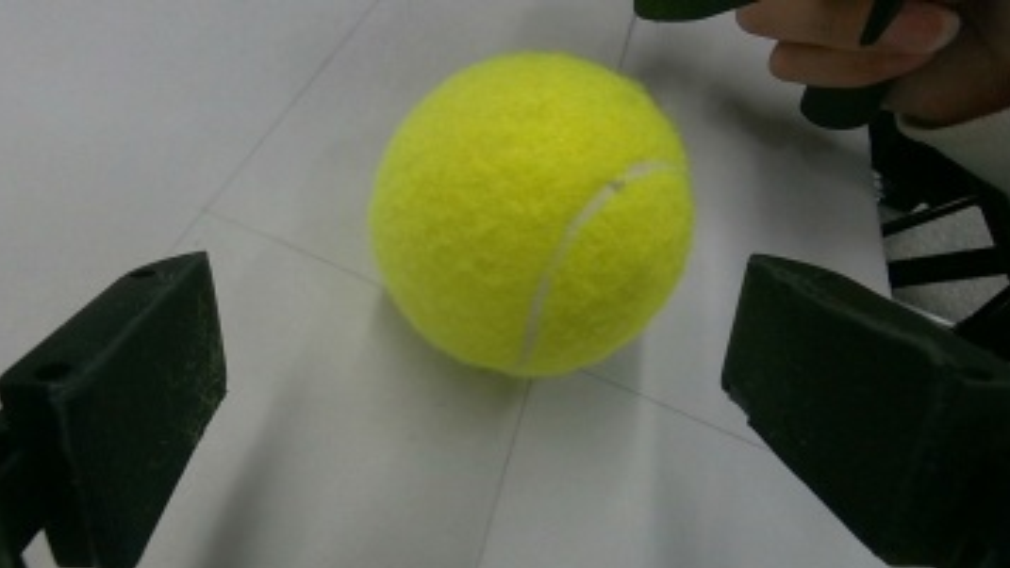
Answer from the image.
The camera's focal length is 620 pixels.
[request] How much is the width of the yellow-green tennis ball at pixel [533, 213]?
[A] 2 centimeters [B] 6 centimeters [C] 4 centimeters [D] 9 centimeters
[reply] [B] 6 centimeters
